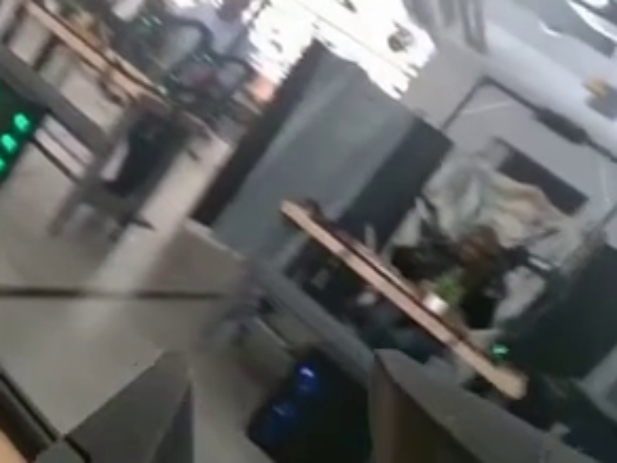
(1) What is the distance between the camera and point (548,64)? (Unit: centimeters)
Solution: 394.5 cm
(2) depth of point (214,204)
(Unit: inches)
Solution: 154.0 in
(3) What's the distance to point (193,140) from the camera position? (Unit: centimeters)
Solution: 390.3 cm
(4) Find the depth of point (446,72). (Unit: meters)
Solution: 4.021 m
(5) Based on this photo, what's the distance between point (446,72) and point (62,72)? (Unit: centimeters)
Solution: 212.6 cm
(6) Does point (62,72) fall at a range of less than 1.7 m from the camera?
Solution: No
